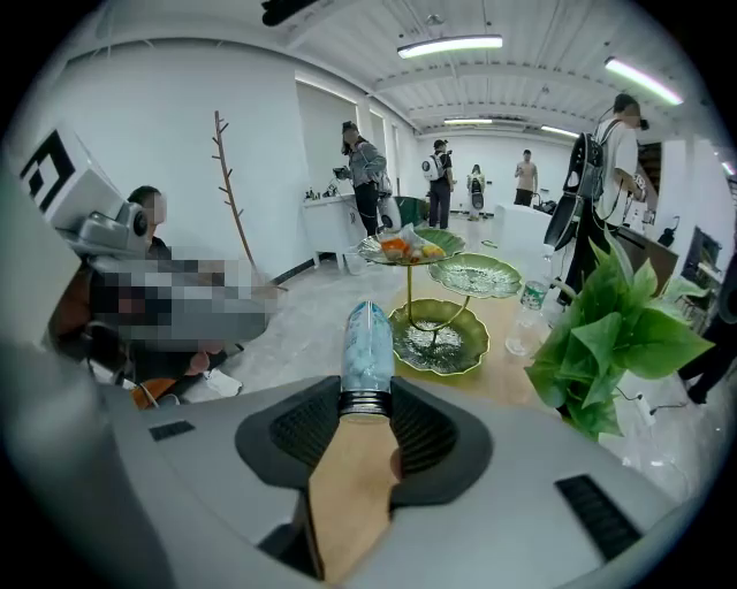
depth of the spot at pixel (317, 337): 43.7 inches
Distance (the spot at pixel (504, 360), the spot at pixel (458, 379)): 5.1 inches
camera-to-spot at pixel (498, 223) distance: 92.7 inches
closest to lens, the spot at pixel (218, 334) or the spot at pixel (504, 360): the spot at pixel (218, 334)
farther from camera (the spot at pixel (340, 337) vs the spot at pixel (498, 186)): the spot at pixel (498, 186)
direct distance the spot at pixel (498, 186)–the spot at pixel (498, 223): 102.3 inches
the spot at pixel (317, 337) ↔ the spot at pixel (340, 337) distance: 6.3 inches
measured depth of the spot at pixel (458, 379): 12.4 inches
